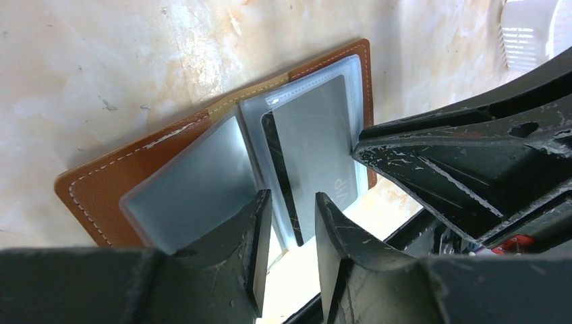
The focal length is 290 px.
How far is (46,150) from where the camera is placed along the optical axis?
9.6 cm

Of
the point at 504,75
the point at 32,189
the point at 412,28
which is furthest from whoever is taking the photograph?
the point at 504,75

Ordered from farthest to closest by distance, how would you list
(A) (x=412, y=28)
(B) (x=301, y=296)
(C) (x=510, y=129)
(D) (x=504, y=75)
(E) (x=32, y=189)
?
(D) (x=504, y=75), (B) (x=301, y=296), (A) (x=412, y=28), (C) (x=510, y=129), (E) (x=32, y=189)

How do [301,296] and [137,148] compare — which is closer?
[137,148]

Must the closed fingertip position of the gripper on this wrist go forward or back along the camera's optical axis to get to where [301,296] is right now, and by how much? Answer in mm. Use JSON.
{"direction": "forward", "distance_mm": 63}

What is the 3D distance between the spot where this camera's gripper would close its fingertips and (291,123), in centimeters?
3.9

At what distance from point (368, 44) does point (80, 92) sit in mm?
142

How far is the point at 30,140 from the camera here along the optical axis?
0.093 m

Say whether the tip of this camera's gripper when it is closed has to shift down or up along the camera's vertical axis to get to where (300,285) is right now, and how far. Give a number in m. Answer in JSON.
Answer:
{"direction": "down", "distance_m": 0.069}

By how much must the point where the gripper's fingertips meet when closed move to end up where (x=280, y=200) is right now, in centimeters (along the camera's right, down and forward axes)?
(-0.5, 0.1, 0.7)

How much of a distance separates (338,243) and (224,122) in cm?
7.4

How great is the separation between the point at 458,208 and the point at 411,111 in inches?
3.60

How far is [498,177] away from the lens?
0.435ft

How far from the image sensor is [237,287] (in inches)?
2.76

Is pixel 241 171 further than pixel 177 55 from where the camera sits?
Yes

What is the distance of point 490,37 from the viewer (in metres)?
0.256

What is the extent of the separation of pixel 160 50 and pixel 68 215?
6.9cm

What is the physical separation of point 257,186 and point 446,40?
0.184m

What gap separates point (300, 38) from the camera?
141 millimetres

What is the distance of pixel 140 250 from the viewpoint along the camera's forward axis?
0.112 feet

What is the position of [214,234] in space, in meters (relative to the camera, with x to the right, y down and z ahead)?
(-0.024, 0.022, 0.089)

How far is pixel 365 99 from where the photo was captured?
180 mm

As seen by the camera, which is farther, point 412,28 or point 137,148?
point 412,28

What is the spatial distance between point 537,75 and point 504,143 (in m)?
0.045

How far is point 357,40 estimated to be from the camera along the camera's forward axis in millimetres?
163

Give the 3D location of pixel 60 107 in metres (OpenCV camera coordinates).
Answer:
(-0.076, -0.018, 0.095)

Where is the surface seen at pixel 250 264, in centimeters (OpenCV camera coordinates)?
(-1.2, 3.1, 8.9)
